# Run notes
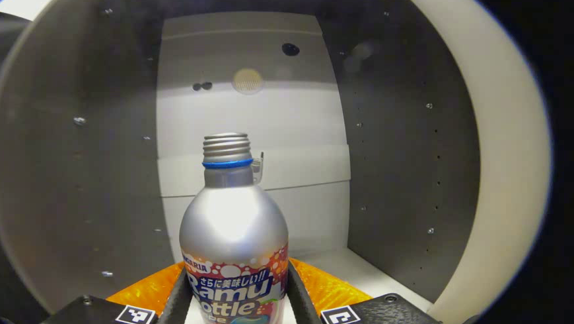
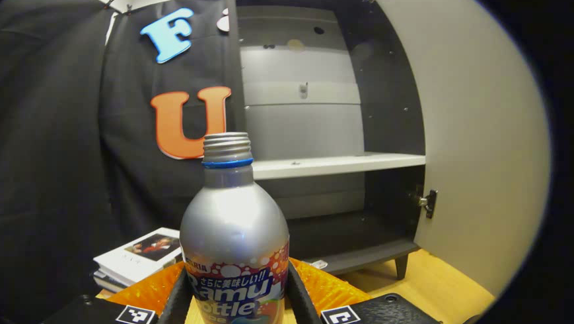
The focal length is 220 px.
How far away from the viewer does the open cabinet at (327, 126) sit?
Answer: 578 millimeters.
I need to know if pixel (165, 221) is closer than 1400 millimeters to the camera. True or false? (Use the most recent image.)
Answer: True.
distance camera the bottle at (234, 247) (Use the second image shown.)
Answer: 86 millimeters.
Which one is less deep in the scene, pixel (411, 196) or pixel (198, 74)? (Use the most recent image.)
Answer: Pixel (411, 196).
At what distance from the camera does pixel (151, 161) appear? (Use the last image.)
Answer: 641 millimeters.
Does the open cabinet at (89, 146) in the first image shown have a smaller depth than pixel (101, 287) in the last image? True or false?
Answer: True.
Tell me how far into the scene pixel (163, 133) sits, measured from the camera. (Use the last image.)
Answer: 653 millimeters.
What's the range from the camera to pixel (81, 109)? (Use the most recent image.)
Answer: 480 millimeters.
